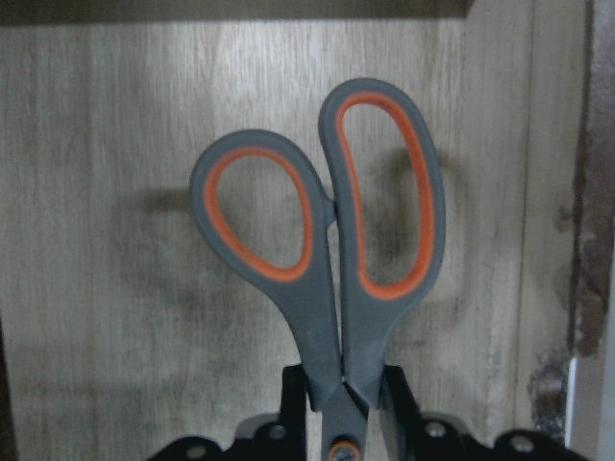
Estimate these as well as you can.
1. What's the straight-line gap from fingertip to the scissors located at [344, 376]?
Roughly 2.3 cm
